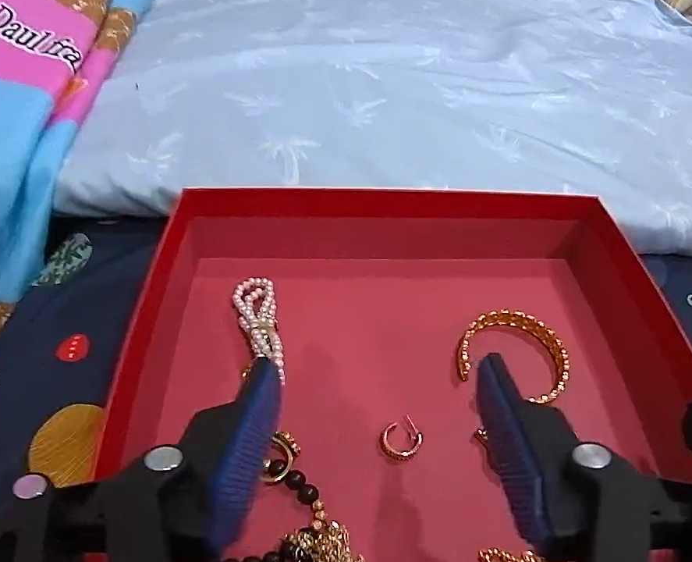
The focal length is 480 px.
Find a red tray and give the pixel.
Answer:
(633, 272)

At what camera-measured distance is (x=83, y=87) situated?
0.327 metres

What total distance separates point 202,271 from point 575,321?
0.212m

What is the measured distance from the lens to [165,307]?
0.217 metres

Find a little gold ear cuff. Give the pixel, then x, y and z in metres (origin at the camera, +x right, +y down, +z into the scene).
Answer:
(399, 439), at (0.023, 0.070, 0.201)

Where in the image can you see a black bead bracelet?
(290, 513)

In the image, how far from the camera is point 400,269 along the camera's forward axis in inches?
10.65

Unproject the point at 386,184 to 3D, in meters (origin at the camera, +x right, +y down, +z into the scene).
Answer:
(0.024, -0.057, 0.280)

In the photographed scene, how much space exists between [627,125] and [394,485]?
375 mm

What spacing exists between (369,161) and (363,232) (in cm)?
5.9

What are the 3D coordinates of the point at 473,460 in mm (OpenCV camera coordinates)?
(54, 79, 194)

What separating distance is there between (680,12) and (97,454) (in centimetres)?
122.6

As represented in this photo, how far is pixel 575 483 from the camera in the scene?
7.1cm

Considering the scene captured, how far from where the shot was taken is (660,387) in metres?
0.191

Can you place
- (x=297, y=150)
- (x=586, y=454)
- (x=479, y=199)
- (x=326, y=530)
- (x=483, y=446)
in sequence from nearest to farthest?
(x=586, y=454), (x=326, y=530), (x=483, y=446), (x=479, y=199), (x=297, y=150)

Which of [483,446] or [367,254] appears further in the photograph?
[367,254]

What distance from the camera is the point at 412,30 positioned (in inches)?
19.52

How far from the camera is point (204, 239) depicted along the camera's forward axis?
259 mm

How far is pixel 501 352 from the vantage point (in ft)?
0.763

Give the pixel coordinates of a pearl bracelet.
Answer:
(259, 314)

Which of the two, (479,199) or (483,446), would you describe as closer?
(483,446)
